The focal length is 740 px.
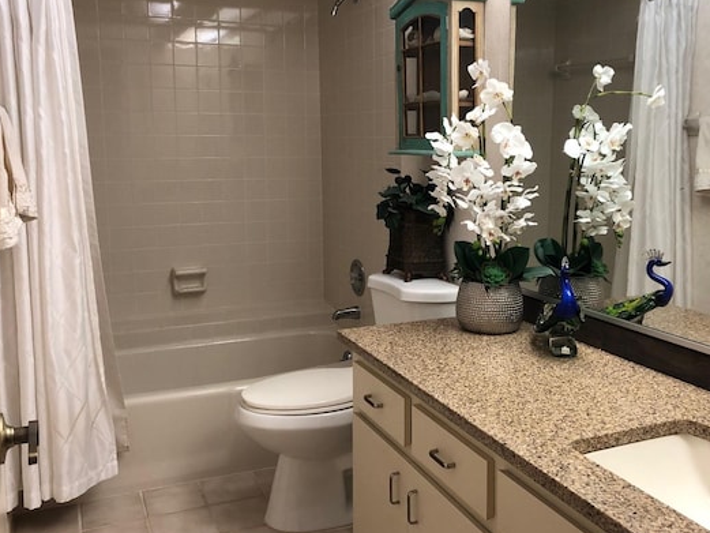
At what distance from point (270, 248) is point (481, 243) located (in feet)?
6.38

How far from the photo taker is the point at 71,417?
244 centimetres

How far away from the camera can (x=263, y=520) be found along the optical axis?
264 cm

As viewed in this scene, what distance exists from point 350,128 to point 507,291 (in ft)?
5.47

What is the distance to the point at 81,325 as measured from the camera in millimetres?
2414

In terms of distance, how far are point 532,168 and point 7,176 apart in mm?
1429

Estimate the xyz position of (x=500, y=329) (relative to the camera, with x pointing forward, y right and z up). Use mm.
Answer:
(1952, 385, -165)

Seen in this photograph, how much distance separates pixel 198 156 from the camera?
358 centimetres

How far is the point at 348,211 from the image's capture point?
350 centimetres

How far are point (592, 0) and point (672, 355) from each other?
0.90 m

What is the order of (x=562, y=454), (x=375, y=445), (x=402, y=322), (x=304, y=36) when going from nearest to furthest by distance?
(x=562, y=454) → (x=375, y=445) → (x=402, y=322) → (x=304, y=36)

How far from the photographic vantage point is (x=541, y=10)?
6.65 feet

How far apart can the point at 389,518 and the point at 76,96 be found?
163cm

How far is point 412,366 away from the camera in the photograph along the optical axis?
1.73 metres

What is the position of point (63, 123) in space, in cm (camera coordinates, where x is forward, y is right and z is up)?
(231, -90, 44)

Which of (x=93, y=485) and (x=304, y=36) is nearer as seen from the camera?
(x=93, y=485)

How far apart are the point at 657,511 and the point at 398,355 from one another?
2.74 feet

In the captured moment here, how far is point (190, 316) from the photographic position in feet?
11.8

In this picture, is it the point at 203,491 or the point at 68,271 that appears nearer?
the point at 68,271

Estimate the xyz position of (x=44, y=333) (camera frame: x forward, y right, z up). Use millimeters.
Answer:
(2346, -961, -206)

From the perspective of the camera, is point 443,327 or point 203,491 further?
point 203,491

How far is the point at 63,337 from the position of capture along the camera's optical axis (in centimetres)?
239

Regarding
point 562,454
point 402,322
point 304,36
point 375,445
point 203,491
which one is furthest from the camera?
point 304,36
